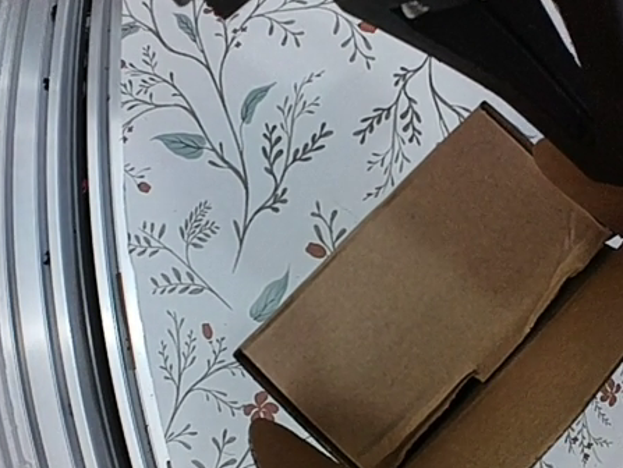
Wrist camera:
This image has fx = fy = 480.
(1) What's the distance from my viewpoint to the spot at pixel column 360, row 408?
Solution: about 126 mm
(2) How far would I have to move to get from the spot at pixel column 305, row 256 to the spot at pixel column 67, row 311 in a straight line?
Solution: about 145 mm
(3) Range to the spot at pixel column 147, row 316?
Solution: about 244 mm
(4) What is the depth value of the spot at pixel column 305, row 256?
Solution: about 239 mm
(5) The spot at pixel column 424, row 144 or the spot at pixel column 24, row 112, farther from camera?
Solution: the spot at pixel column 24, row 112
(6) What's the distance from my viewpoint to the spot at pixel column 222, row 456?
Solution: about 227 mm
